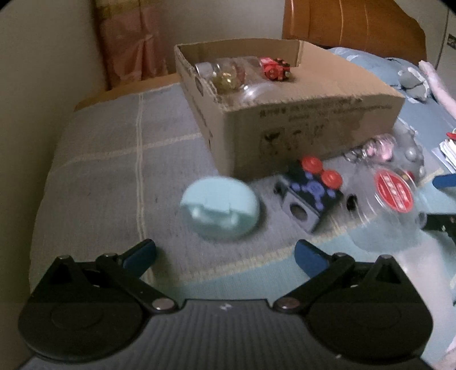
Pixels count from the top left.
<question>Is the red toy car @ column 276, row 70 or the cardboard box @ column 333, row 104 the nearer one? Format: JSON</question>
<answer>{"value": "cardboard box"}</answer>
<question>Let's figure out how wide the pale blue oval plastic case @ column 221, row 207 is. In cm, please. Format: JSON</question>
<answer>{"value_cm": 5.8}</answer>
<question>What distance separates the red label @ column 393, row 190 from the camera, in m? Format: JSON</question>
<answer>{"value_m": 0.135}</answer>
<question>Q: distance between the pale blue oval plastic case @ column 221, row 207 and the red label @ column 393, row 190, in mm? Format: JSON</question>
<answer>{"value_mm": 142}</answer>
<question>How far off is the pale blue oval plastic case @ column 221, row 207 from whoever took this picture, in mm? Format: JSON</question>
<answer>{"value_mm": 147}</answer>
